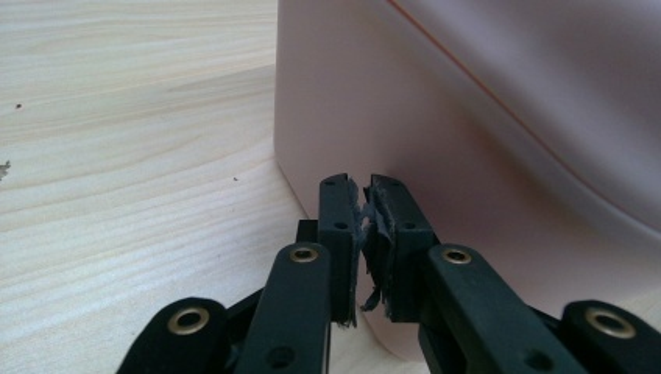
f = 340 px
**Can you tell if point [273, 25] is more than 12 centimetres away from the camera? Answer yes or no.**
Yes.

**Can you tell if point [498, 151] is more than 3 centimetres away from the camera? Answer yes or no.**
Yes.

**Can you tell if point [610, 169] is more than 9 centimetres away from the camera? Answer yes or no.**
No.

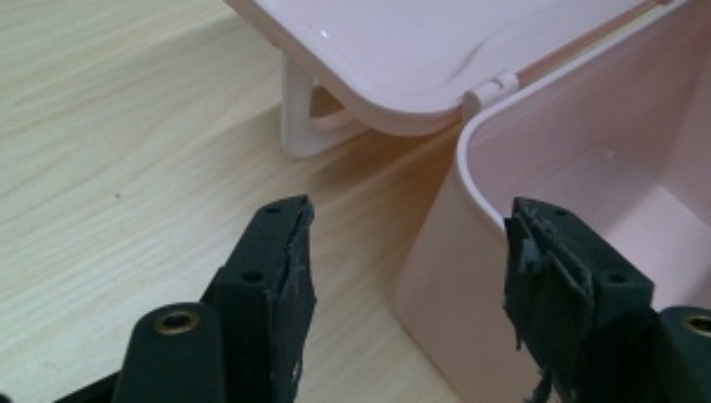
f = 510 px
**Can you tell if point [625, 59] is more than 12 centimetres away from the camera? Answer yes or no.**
Yes.

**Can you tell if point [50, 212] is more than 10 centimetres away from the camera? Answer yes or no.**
Yes.

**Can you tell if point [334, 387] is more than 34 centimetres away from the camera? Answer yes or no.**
No.

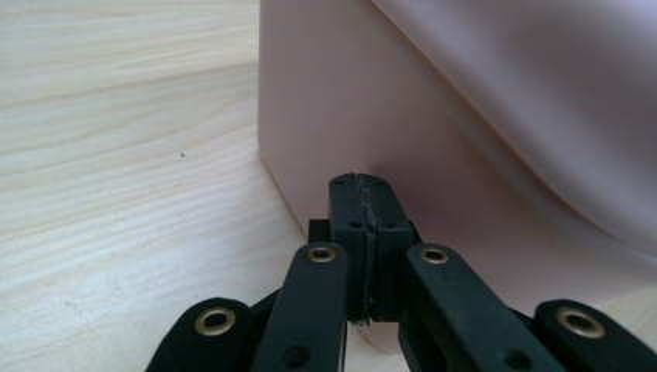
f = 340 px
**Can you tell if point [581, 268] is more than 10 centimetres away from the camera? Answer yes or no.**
No.

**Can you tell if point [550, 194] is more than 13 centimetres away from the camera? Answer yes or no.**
No.

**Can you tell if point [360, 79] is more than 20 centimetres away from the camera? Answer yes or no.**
No.

